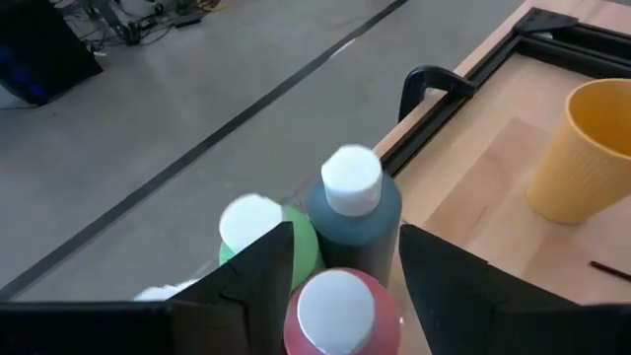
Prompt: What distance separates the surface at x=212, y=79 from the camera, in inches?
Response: Approximately 75.2in.

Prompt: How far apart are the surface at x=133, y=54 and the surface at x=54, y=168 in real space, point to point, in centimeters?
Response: Approximately 97.5cm.

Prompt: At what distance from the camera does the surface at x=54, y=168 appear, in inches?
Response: Approximately 64.0in.

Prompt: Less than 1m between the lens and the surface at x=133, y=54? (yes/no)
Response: No.

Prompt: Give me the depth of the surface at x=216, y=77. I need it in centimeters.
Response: Approximately 191.9cm.

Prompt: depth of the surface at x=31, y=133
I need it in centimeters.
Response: Approximately 181.5cm.

